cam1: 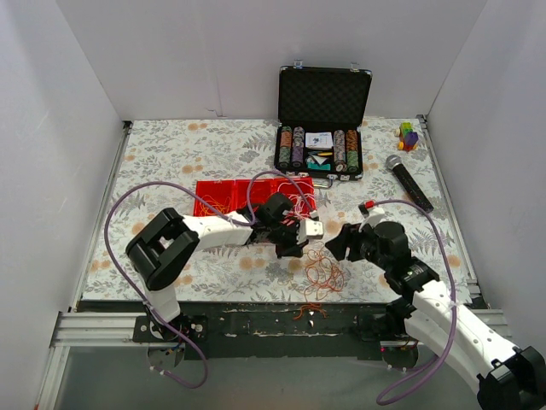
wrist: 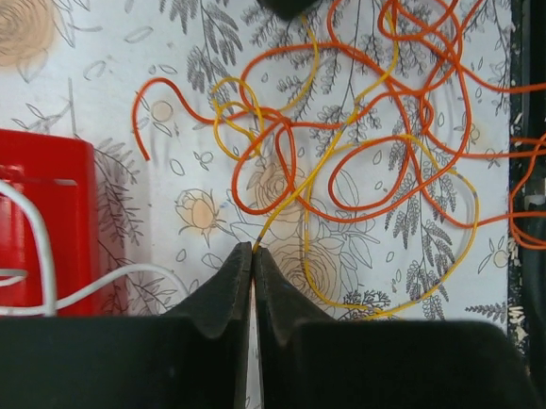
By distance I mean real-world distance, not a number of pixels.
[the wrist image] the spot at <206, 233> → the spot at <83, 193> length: 56 mm
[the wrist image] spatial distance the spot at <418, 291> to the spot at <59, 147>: 167 mm
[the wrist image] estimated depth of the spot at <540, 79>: 193 mm
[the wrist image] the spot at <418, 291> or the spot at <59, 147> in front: the spot at <59, 147>
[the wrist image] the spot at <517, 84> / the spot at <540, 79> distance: 15 mm
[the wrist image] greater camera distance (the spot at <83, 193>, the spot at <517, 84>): the spot at <517, 84>
